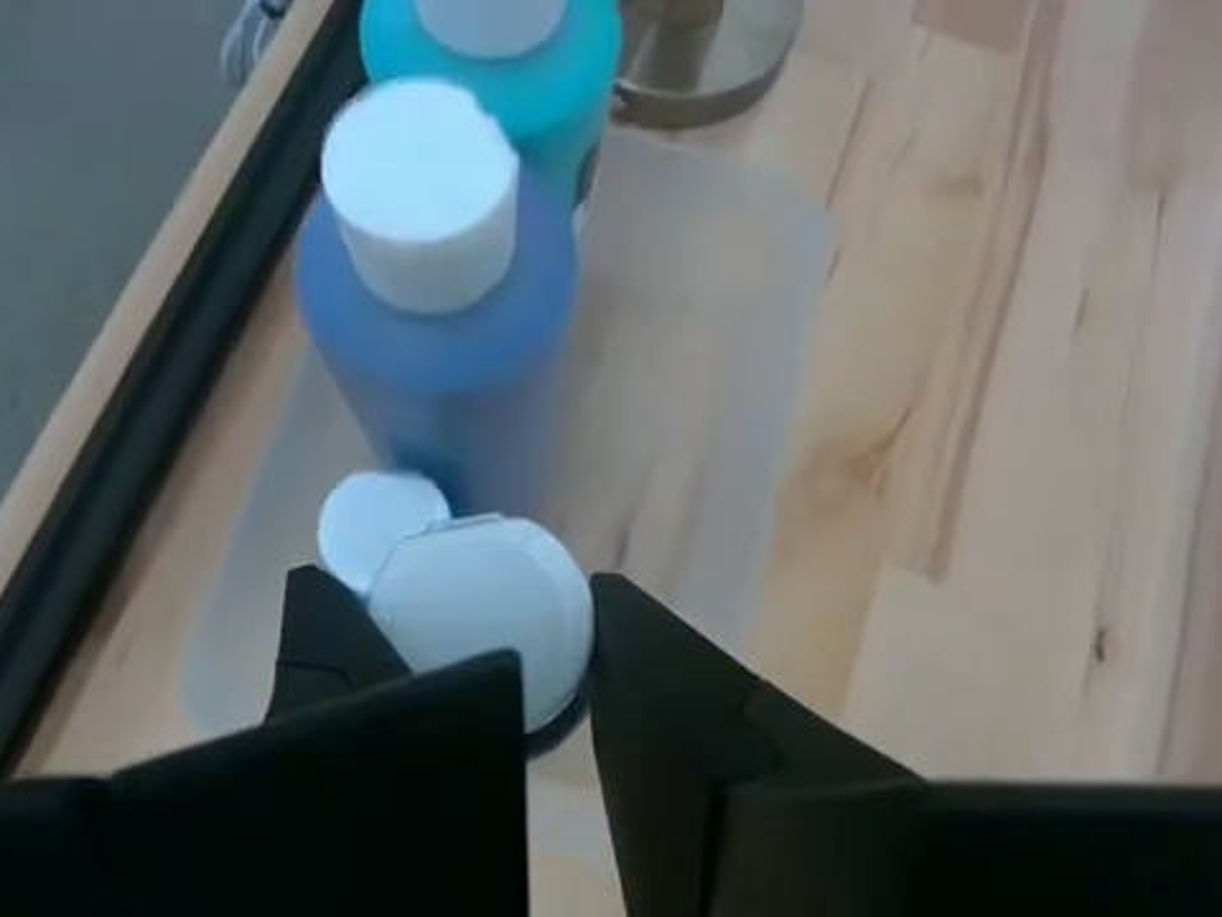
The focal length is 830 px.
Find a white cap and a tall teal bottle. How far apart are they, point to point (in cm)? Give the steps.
White cap: pixel (421, 161), depth ≈ 11.2 cm
Tall teal bottle: pixel (528, 49), depth ≈ 14.3 cm
Difference in the image plane ≈ 3.4 cm
Depth difference = 14.3 − 11.2 = 3.1 cm
Straight-line distance = √(difference in the image plane² + depth difference²) = √(3.4² + 3.1²) = 4.6 cm
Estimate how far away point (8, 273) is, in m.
1.20
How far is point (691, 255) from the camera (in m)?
0.29
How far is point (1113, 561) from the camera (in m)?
0.27
